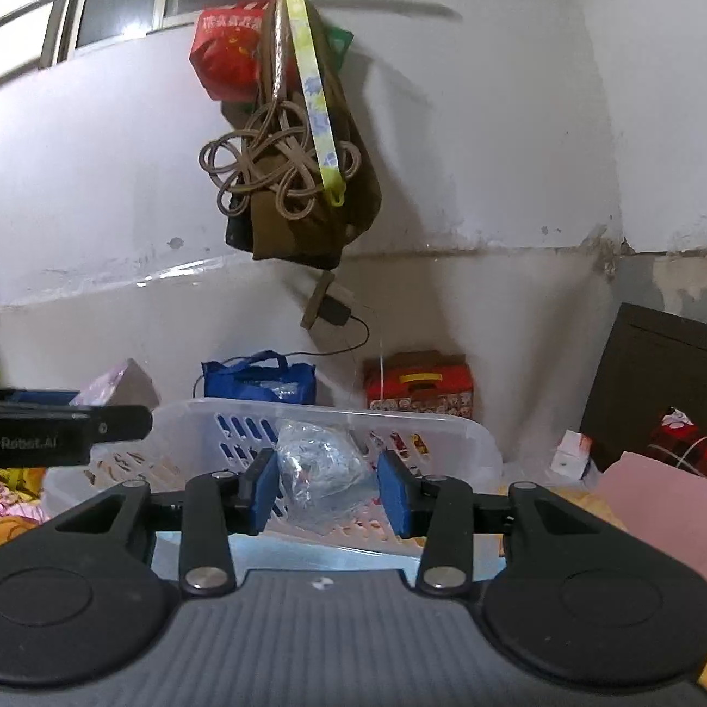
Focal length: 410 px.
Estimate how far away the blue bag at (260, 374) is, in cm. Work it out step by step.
Actual size ≈ 25.6 cm
Opposite edges: (203, 370), (315, 379)
Size in the image = √((315 - 203)² + (379 - 370)²) = 112 px
Depth = focal length · actual size / size in the image = 410 · 25.6 / 112 = 93.7 cm
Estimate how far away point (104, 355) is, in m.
0.923
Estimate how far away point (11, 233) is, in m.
0.821
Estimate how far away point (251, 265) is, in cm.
89.8
